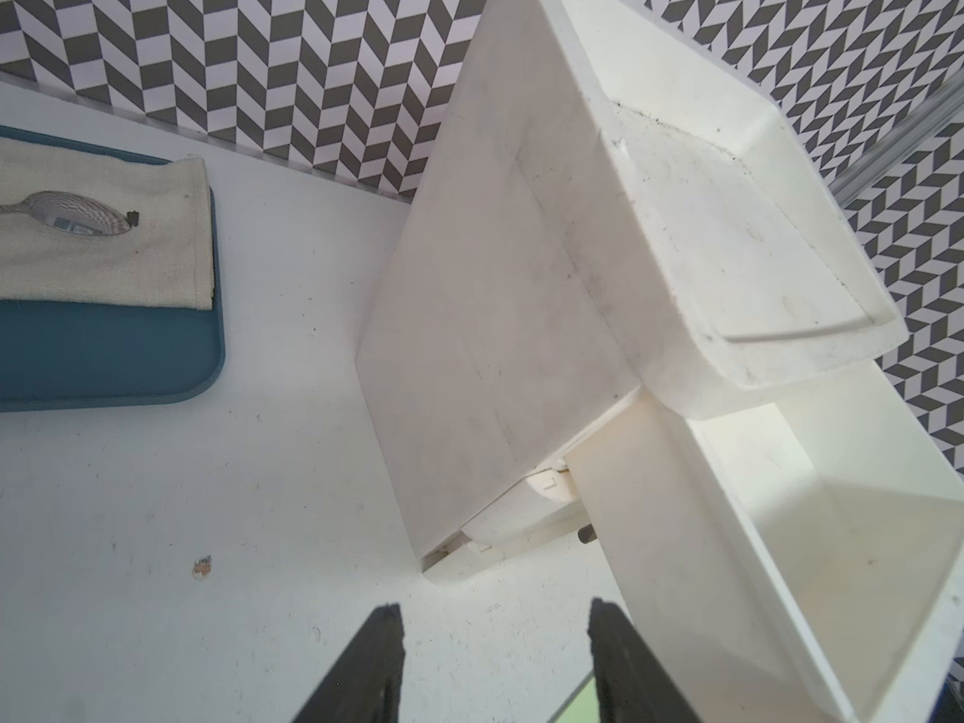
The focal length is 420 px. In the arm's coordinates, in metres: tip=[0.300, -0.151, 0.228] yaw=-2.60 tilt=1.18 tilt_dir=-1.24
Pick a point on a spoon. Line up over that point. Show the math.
Spoon: at (72, 211)
Spot straight below the gripper: (311, 679)
Gap right in the picture: about -0.233 m
Gap up in the picture: about 0.255 m
Picture right, in the arm's axes = (cos(yaw), sin(yaw)) = (cos(-2.60), sin(-2.60)) = (-0.857, -0.516)
Picture up, in the arm's axes = (-sin(yaw), cos(yaw)) = (0.516, -0.857)
Move = gap right * picture right + gap up * picture up = -0.233 * (-0.857, -0.516) + 0.255 * (0.516, -0.857) = (0.331, -0.098) m
Goal = tip + move = (0.300, -0.151) + (0.331, -0.098) = (0.631, -0.249) m
Length of the move = sqrt(0.331^2 + (-0.098)^2) = 0.345 m
Lined up already (within 0.02 m)? 0.345 >= 0.02, so no
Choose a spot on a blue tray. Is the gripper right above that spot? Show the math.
Blue tray: at (38, 357)
Spot straight below the gripper: (311, 679)
Gap right in the picture: about -0.204 m
Gap up in the picture: about 0.151 m
Picture right, in the arm's axes = (cos(yaw), sin(yaw)) = (cos(-2.60), sin(-2.60)) = (-0.857, -0.516)
Picture up, in the arm's axes = (-sin(yaw), cos(yaw)) = (0.516, -0.857)
Move = gap right * picture right + gap up * picture up = -0.204 * (-0.857, -0.516) + 0.151 * (0.516, -0.857) = (0.253, -0.024) m
Goal = tip + move = (0.300, -0.151) + (0.253, -0.024) = (0.553, -0.175) m
Length of the move = sqrt(0.253^2 + (-0.024)^2) = 0.254 m
Lined up (within 0.02 m)? 0.254 >= 0.02, so no
